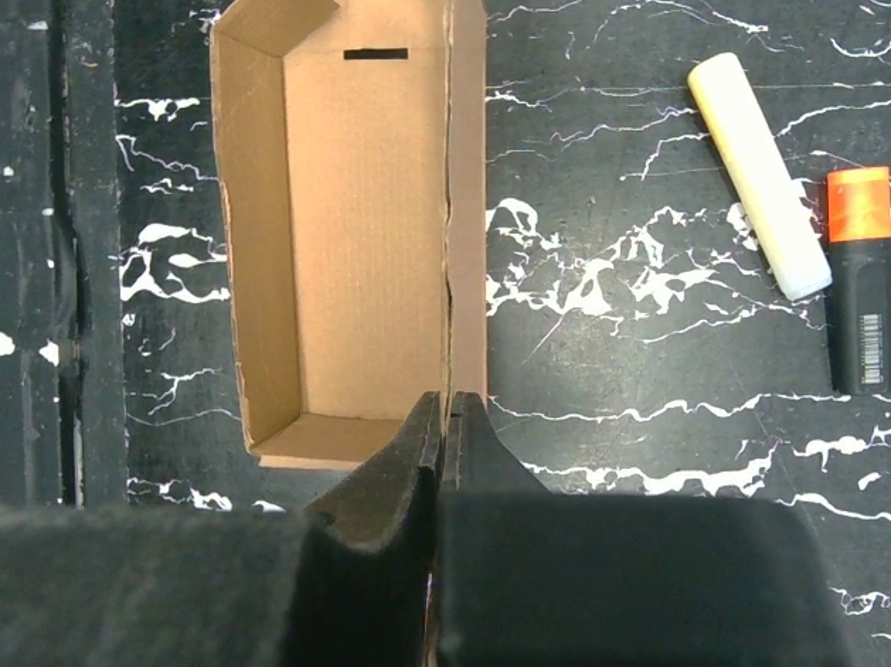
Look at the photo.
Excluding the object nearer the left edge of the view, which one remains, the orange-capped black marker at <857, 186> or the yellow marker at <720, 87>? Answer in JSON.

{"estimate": "the orange-capped black marker"}

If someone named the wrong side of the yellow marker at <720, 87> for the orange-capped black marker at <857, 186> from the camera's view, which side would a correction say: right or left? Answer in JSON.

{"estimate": "right"}

